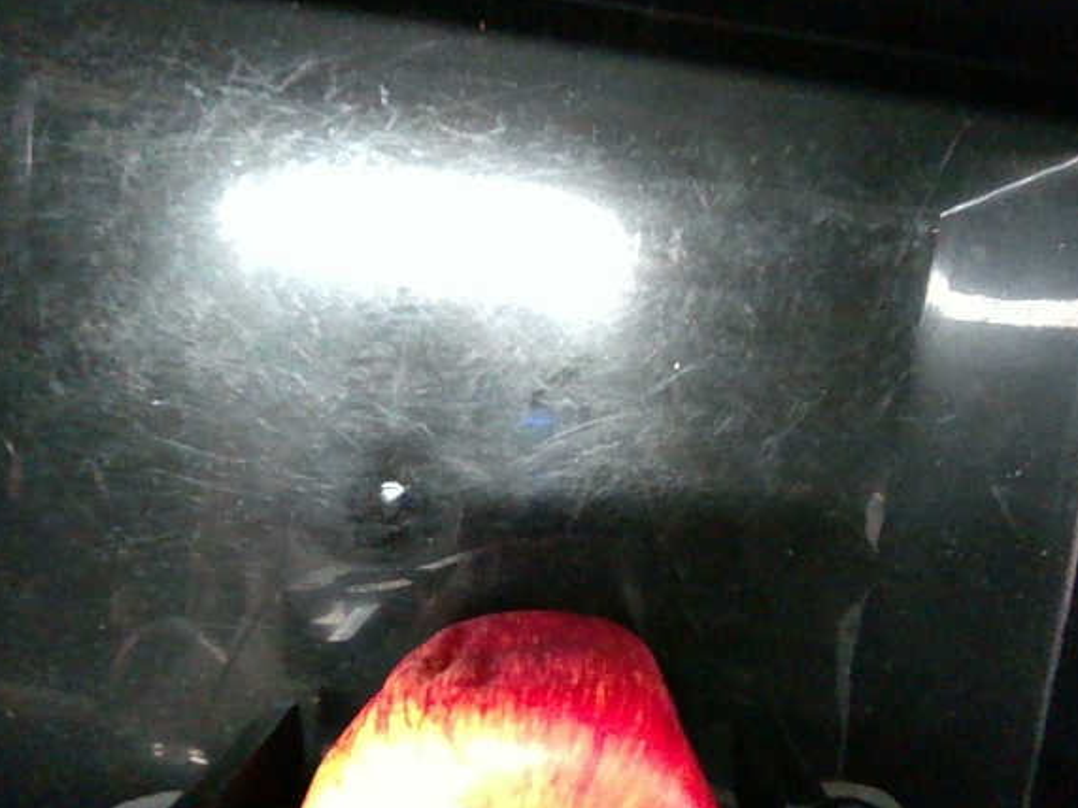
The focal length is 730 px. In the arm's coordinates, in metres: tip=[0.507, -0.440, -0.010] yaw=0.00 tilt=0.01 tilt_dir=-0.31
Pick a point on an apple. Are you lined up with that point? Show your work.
Apple: pixel (518, 754)
Where the gripper would land: (522, 717)
Error right in the picture ≈ 0.004 m
Error up in the picture ≈ 0.025 m (measured parallel to the ground, though from here the point appears below the landing spot)
Picture right, in the arm's axes = (cos(yaw), sin(yaw)) = (cos(0.00), sin(0.00)) = (1.000, 0.000)
Picture up, in the arm's axes = (-sin(yaw), cos(yaw)) = (0.000, 1.000)
Move = error right × picture right + error up × picture up = 0.004 × (1.000, 0.000) + 0.025 × (0.000, 1.000) = (0.004, 0.025) m
Target = tip + move = (0.507, -0.440) + (0.004, 0.025) = (0.511, -0.415) m
Length of the move = √(0.004² + 0.025²) = 0.025 m
Lined up (within 0.02 m)? 0.025 ≥ 0.02, so no
